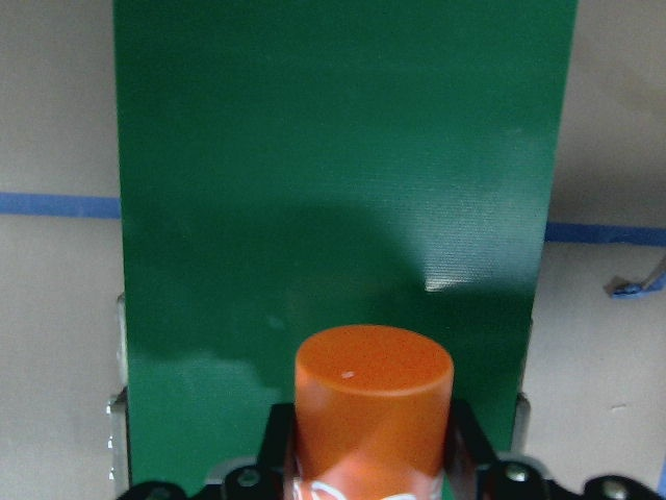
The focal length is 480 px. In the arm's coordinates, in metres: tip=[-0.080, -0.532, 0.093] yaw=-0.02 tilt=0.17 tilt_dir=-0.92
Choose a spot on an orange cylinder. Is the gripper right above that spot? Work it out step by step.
Orange cylinder: at (373, 384)
Spot straight below the gripper: (372, 424)
Gap right in the picture ≈ -0.005 m
Gap up in the picture ≈ 0.028 m
Picture right, in the arm's axes = (cos(yaw), sin(yaw)) = (cos(-0.02), sin(-0.02)) = (1.000, -0.020)
Picture up, in the arm's axes = (-sin(yaw), cos(yaw)) = (0.020, 1.000)
Move = gap right · picture right + gap up · picture up = -0.005 · (1.000, -0.020) + 0.028 · (0.020, 1.000) = (-0.004, 0.028) m
Goal = tip + move = (-0.080, -0.532) + (-0.004, 0.028) = (-0.084, -0.504) m
Length of the move = √((-0.004)² + 0.028²) = 0.028 m
Lined up (within 0.02 m)? 0.028 ≥ 0.02, so no
